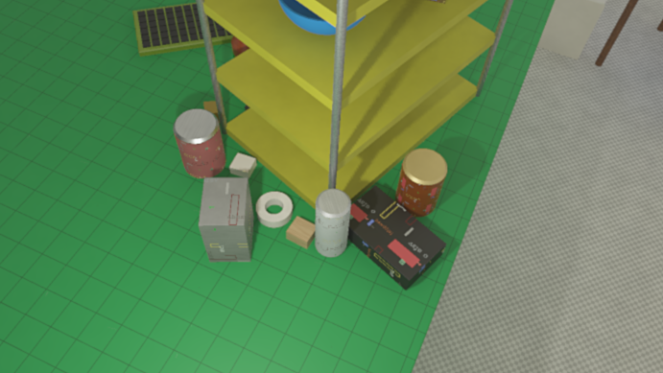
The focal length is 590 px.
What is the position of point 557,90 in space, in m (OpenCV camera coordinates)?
(0.823, -0.349, 2.090)

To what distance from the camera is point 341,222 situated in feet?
2.914

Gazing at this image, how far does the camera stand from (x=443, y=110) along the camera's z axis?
1.147m

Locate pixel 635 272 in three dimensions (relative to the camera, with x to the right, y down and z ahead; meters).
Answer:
(0.899, 0.255, 1.685)

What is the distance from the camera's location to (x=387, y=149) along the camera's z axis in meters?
1.089

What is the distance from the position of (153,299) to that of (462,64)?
65.0 cm

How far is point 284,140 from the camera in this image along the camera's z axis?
3.583 feet

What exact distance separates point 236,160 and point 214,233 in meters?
0.205

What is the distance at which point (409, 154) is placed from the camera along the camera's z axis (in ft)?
3.173

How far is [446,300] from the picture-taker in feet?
5.318

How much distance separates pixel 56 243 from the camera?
981 millimetres

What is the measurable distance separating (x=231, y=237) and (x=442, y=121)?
48.4cm

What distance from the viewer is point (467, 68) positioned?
1.241 metres

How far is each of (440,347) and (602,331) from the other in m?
0.459
